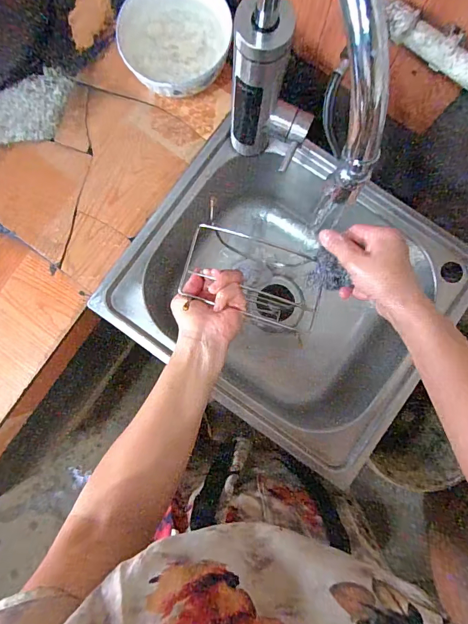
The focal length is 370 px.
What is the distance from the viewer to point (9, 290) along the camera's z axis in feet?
1.773

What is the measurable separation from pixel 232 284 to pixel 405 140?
13.05 inches

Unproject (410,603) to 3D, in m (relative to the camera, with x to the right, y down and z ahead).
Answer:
(0.104, 0.172, 0.218)

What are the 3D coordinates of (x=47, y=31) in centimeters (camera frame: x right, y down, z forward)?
(-27.8, -41.9, 55.8)

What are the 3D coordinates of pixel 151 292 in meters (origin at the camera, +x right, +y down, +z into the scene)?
(-0.121, -0.028, 0.542)

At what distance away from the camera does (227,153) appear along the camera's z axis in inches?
22.01

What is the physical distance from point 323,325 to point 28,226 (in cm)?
50.6

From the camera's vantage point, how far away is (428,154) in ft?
1.771

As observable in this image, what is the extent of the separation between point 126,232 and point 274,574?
0.462 metres

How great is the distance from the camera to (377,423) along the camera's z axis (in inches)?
20.20

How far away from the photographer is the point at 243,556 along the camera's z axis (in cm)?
26.4

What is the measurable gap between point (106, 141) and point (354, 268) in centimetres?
40.9

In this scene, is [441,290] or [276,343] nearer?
[441,290]

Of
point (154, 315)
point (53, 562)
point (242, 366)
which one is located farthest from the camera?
point (242, 366)

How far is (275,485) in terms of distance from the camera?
1.628 ft

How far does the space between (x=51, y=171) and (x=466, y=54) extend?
534 mm

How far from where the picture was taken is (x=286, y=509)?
0.430 metres

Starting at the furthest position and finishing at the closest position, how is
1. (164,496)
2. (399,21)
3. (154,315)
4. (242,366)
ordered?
(242,366) > (154,315) > (399,21) > (164,496)

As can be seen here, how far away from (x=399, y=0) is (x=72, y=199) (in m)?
0.464

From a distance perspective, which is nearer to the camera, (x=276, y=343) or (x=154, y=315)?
(x=154, y=315)

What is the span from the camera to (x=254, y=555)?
0.267 meters

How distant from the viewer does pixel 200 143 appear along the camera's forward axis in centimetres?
55.0

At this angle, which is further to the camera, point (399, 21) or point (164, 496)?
point (399, 21)
